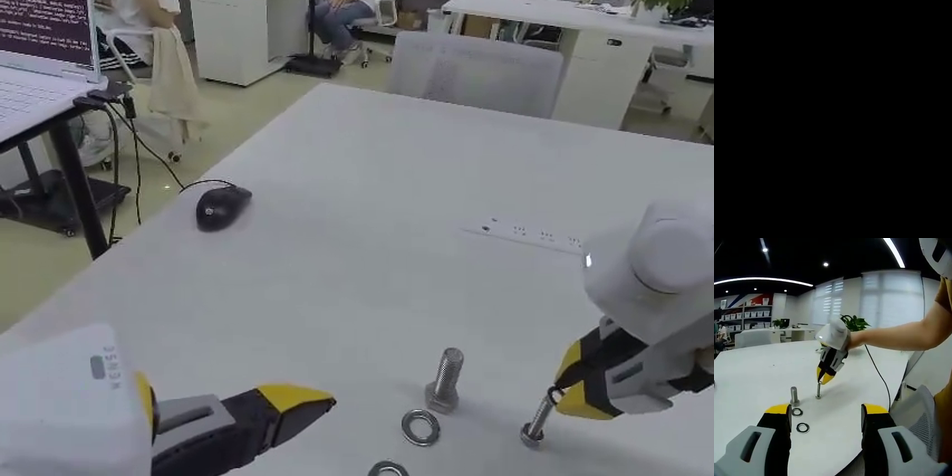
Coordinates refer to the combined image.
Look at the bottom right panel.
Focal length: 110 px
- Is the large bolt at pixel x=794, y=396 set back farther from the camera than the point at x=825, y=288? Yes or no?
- No.
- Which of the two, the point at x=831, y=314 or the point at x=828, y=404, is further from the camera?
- The point at x=831, y=314.
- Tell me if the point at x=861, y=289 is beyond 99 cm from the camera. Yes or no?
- Yes.
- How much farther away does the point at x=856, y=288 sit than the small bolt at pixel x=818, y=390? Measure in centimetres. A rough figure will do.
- 209 cm.
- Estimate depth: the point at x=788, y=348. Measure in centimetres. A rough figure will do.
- 92 cm.
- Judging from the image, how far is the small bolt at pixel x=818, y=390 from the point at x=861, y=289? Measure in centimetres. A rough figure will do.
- 291 cm.
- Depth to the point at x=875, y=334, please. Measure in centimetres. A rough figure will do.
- 29 cm.
